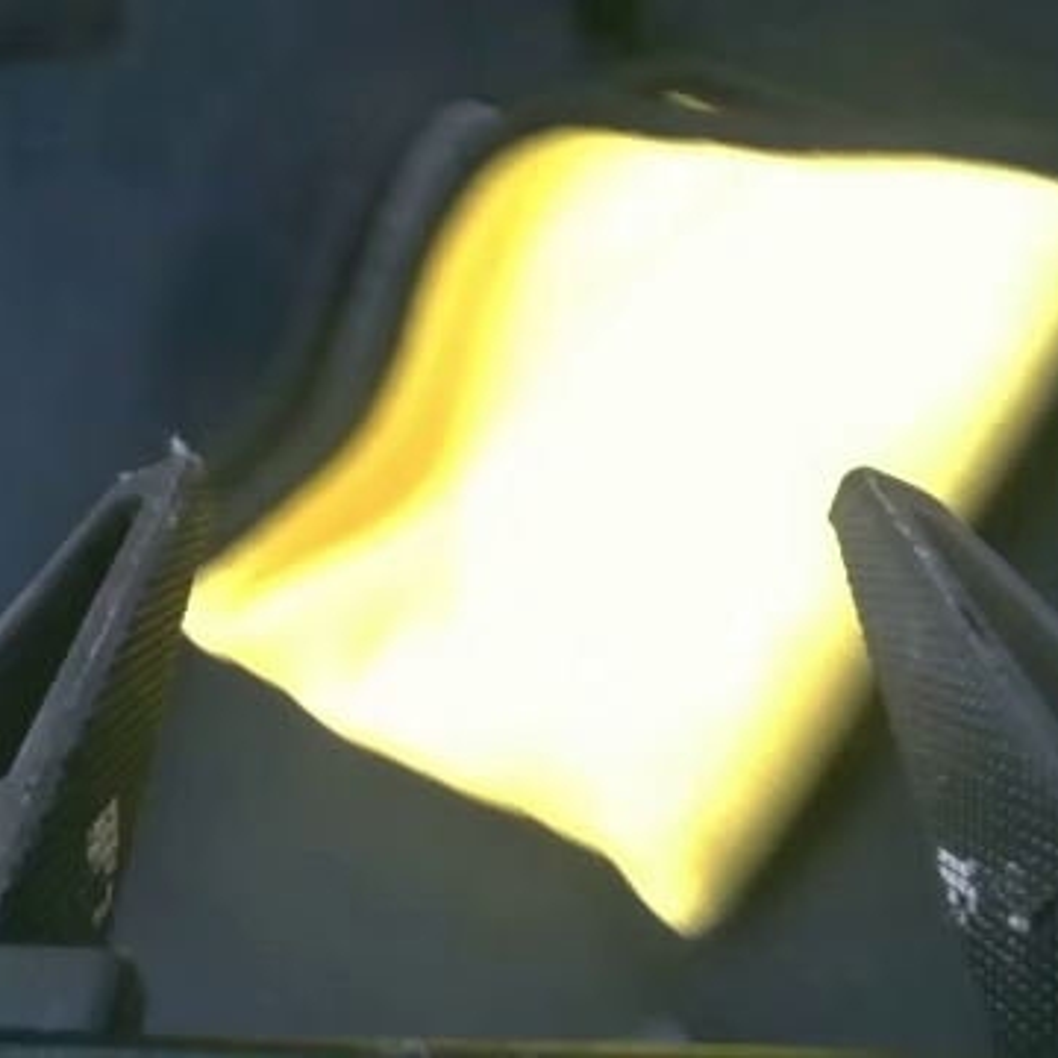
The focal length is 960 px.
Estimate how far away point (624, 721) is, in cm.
19.1
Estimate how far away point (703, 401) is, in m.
0.196
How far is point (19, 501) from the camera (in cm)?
34.4
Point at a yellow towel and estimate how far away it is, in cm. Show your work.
Pixel: (721, 321)
Opposite edges: (445, 780), (828, 157)
Size in pixels = √((828 - 445)² + (780 - 157)²) = 731 px
Physical size ≈ 15.3 cm
Depth = focal length · physical size / size in pixels = 960 · 15.3 / 731 = 20.1 cm
